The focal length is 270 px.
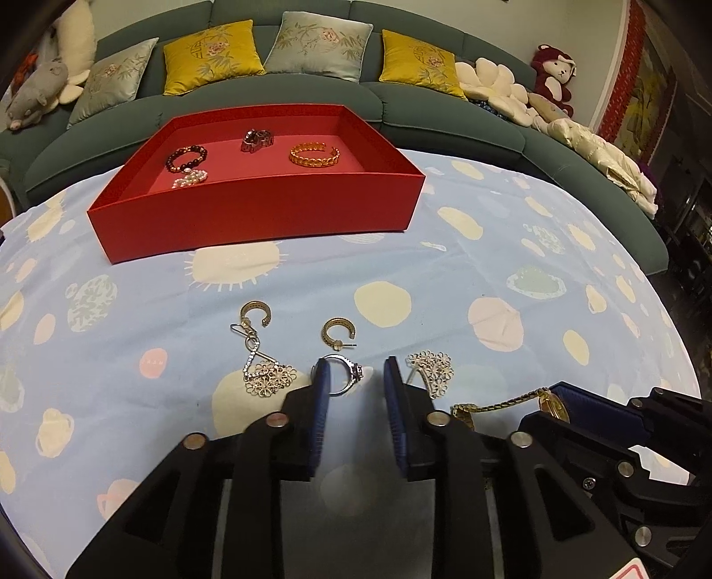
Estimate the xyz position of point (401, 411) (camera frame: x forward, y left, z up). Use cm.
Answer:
(8.3, -1.4, -3.6)

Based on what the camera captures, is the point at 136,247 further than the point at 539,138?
No

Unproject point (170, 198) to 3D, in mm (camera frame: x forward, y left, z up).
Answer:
(131, 113, 61)

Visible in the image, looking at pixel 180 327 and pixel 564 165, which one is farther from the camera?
pixel 564 165

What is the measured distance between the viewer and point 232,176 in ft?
0.79

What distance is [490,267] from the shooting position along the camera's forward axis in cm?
20.8

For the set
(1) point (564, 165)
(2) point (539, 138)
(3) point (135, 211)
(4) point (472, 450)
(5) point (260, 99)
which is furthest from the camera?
(2) point (539, 138)

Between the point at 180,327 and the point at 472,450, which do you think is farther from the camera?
the point at 180,327

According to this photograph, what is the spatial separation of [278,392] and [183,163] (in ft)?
0.97

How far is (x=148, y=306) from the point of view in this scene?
13.4 centimetres

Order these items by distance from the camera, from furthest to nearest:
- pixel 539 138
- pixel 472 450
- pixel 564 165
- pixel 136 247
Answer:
pixel 539 138 > pixel 564 165 > pixel 136 247 > pixel 472 450

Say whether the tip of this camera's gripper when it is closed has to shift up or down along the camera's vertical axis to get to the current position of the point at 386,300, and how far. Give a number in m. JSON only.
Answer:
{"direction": "up", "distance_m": 0.034}

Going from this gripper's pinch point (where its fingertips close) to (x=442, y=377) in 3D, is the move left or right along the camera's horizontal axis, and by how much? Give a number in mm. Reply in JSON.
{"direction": "right", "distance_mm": 46}

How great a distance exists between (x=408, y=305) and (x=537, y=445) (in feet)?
0.38

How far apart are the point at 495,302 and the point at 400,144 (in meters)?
0.84

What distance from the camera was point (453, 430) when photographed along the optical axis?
7.1 cm

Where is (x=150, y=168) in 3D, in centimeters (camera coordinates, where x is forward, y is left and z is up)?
(20.4, 21.7, 13.8)

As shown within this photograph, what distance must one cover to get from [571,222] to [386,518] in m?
0.47

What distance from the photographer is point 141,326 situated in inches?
4.95

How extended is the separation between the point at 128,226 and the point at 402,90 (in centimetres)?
106.1

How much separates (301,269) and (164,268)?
0.10m

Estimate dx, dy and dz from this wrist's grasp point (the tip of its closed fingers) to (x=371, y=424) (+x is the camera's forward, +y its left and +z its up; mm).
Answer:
(-11, -7, -23)

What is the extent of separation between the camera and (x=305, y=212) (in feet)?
0.57

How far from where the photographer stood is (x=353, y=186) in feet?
0.55

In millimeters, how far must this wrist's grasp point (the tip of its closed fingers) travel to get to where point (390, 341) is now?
29

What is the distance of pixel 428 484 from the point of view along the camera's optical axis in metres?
0.10

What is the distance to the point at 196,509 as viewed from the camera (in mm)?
43
